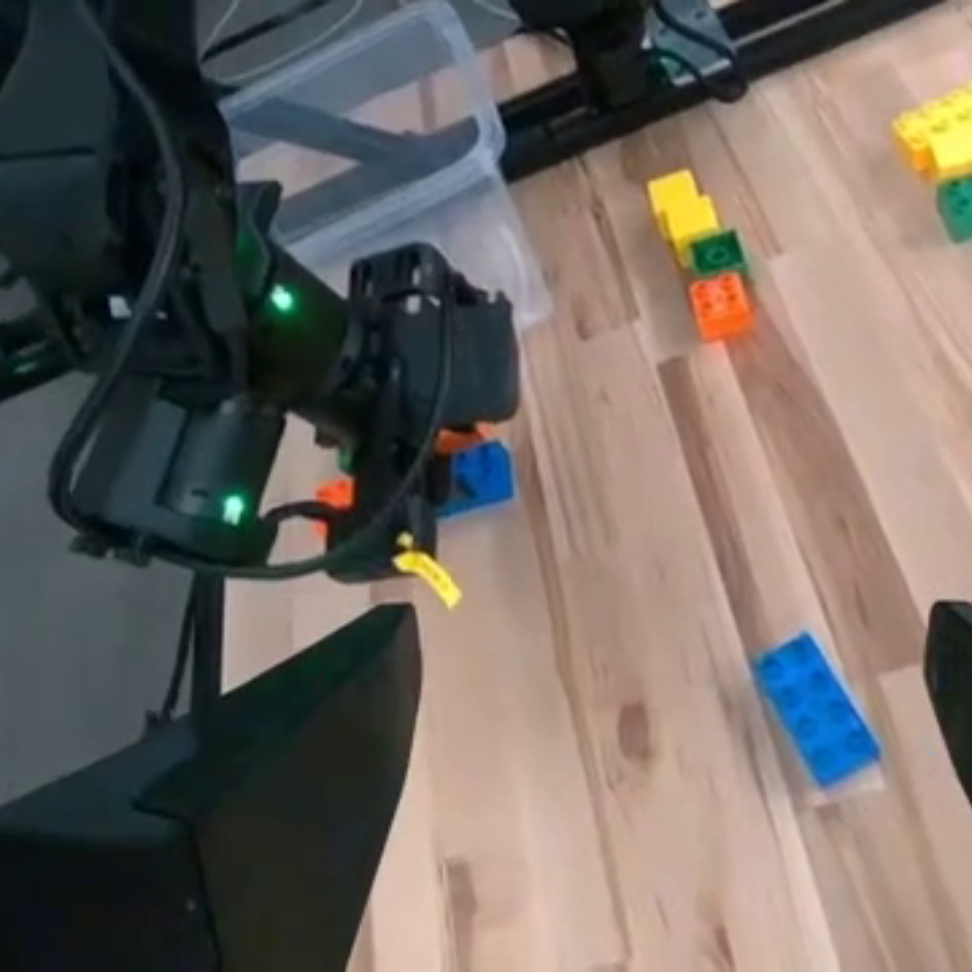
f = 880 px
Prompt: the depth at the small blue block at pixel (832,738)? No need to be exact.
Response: 40 cm

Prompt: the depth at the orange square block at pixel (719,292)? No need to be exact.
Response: 54 cm

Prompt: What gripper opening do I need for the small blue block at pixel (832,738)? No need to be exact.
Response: 3 cm

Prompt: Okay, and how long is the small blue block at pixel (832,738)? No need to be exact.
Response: 6 cm

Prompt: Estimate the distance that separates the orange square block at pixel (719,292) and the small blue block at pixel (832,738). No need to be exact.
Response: 28 cm

